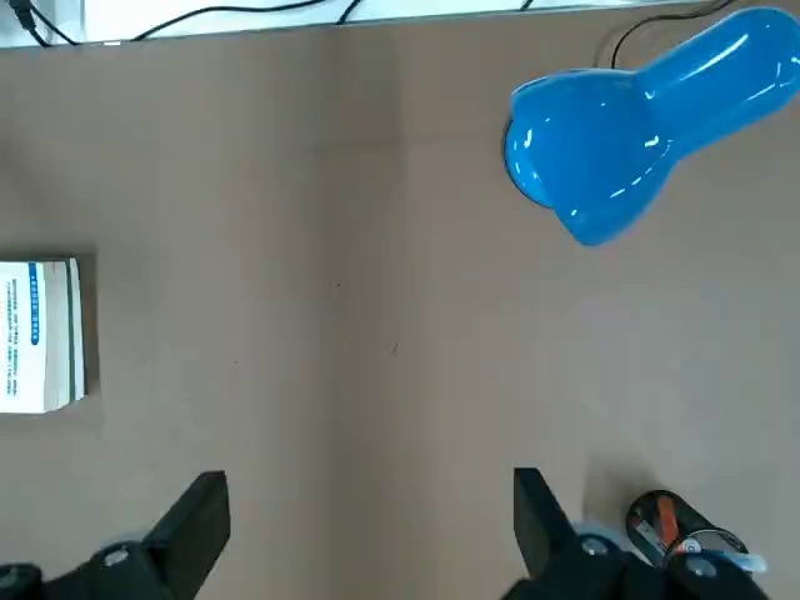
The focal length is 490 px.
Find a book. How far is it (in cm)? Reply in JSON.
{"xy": [43, 378], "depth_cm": 53.1}
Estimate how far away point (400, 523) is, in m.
0.59
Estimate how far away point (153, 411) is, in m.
0.59
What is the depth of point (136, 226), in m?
0.57
